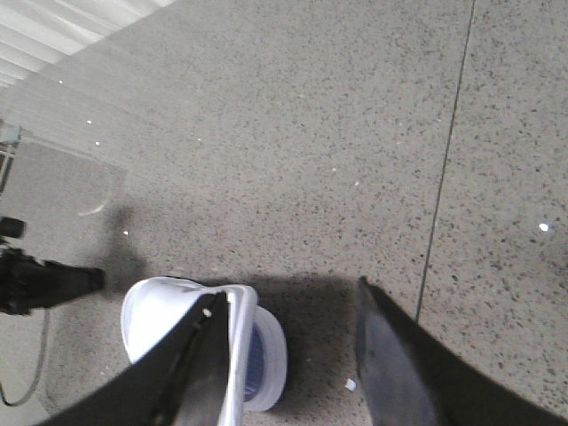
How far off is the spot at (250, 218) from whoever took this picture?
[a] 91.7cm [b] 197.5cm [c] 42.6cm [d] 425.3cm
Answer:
c
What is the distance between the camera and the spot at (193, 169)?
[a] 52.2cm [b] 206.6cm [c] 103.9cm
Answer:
a
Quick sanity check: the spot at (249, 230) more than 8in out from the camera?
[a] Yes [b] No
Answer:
a
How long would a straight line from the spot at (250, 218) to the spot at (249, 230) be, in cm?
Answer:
1.2cm.
